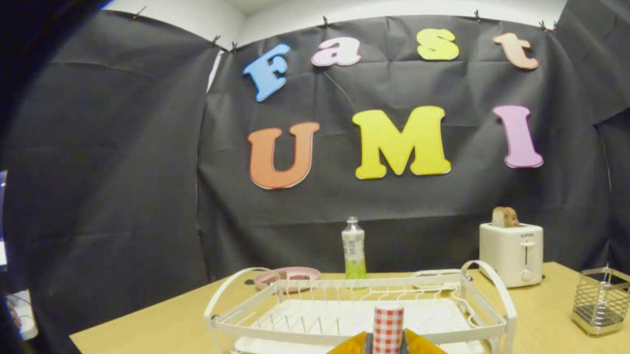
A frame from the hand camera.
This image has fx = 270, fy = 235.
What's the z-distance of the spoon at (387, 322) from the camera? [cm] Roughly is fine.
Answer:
10
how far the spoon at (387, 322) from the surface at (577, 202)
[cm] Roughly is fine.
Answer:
115
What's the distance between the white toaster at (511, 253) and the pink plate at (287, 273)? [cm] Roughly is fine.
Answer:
69
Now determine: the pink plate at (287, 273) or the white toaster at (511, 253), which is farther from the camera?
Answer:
pink plate
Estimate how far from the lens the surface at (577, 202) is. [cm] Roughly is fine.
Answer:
67
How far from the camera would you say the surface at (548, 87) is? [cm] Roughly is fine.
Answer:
80
